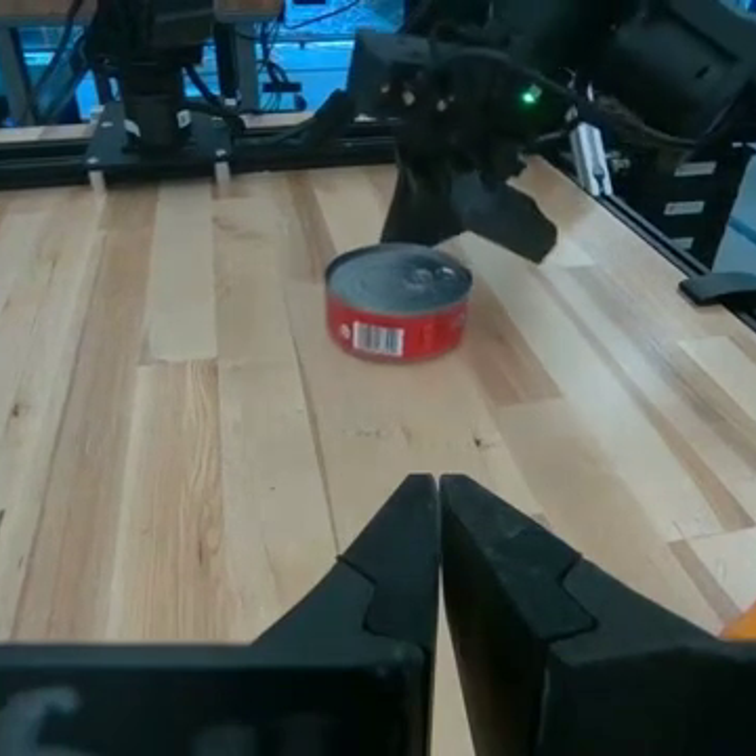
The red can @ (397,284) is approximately 7.5 centimeters in width.
